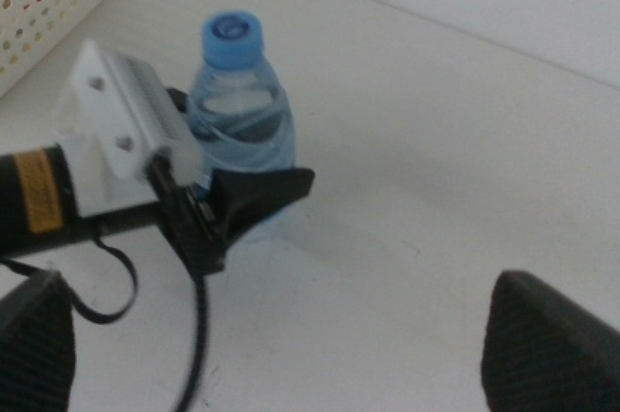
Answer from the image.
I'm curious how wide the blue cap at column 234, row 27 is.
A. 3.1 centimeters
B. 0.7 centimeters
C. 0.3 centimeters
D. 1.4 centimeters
A.
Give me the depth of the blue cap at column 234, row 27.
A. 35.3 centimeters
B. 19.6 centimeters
A.
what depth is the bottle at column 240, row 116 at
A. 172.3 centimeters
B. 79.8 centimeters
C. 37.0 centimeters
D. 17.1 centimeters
C.
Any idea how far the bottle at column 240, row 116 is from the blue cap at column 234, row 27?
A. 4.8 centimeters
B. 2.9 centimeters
A.
